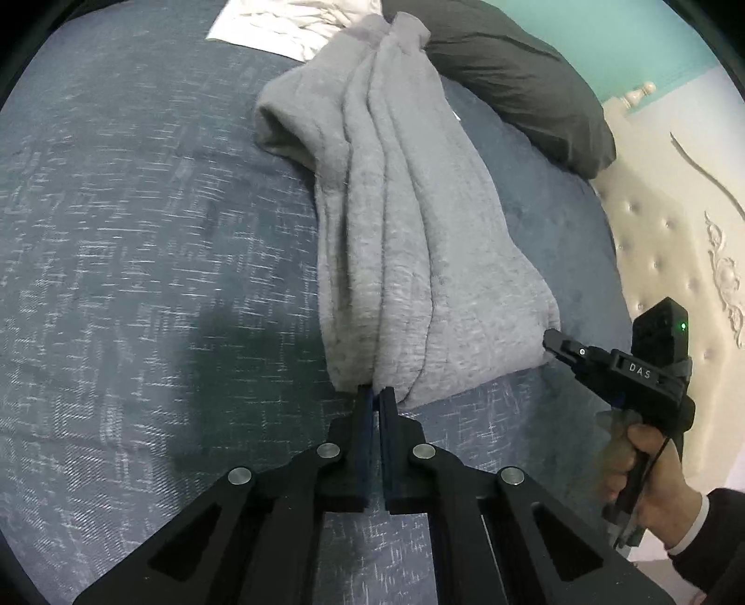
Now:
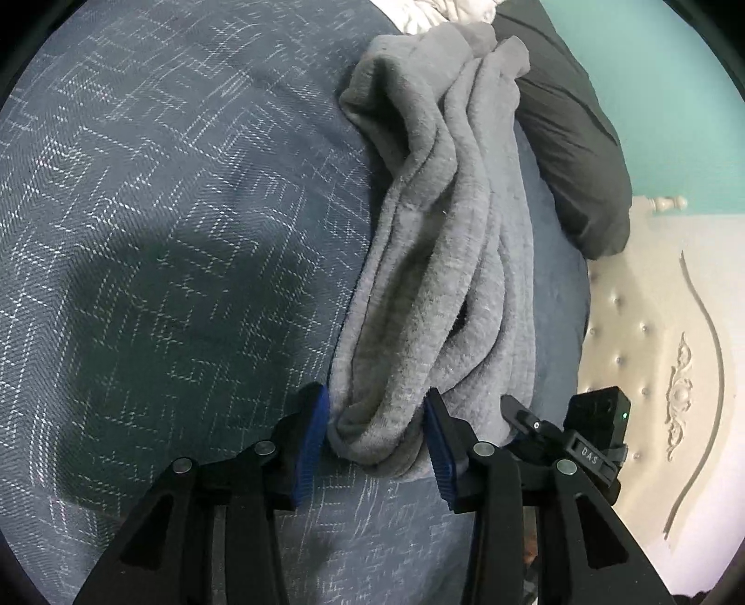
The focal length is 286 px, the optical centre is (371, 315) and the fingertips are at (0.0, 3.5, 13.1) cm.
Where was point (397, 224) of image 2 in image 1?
[327, 207]
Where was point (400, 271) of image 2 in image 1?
[342, 238]
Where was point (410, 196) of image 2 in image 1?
[327, 184]
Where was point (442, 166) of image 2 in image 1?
[335, 152]
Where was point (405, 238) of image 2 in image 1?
[334, 214]
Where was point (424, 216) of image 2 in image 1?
[343, 193]
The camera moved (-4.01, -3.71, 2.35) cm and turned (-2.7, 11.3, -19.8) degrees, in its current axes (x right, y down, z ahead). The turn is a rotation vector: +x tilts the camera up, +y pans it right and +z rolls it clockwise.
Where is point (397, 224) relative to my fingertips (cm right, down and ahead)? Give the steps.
Match in image 1: (327, 207)
Lens distortion: small
With the camera's turn undone = (327, 207) rotated by (2.7, -11.3, 19.8) degrees = (311, 168)
Disparity in x = 311 - 397 = -86 px
Pixels from centre = 311 - 371 = -60 px
Depth = (focal length * move right - pixels from centre * move ahead) / disparity = (286 * (-4.01) - (-60) * 2.35) / (-86) = (-1146.86 - (-141)) / (-86) = -1005.86 / (-86) = 11.7 cm
Right of the camera ~ 1.1 cm
Down from the camera ~ -3.9 cm
Offset = (right, down, depth) - fingertips = (1.1, -3.9, 11.7) - (0.0, 3.5, 13.1) = (1.1, -7.4, -1.4) cm
If I closed now, would that point be between the fingertips? no
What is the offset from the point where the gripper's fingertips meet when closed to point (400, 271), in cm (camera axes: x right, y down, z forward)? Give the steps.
Match in image 1: (342, 238)
Lens distortion: small
With the camera's turn undone = (342, 238) rotated by (2.7, -11.3, 19.8) degrees = (315, 205)
Disparity in x = 315 - 400 = -85 px
Pixels from centre = 315 - 371 = -56 px
Depth = (focal length * move right - pixels from centre * move ahead) / disparity = (286 * (-4.01) - (-56) * 2.35) / (-85) = (-1146.86 - (-131.6)) / (-85) = -1015.26 / (-85) = 11.9 cm
Right of the camera = (x - centre x) * depth / focal length = (400 - 371) * 11.9 / 286 = 1.2 cm
Down from the camera = (y - centre y) * depth / focal length = (271 - 315) * 11.9 / 286 = -1.8 cm
Offset = (right, down, depth) - fingertips = (1.2, -1.8, 11.9) - (0.0, 3.5, 13.1) = (1.2, -5.3, -1.2) cm
If I closed now, would that point be between the fingertips? no
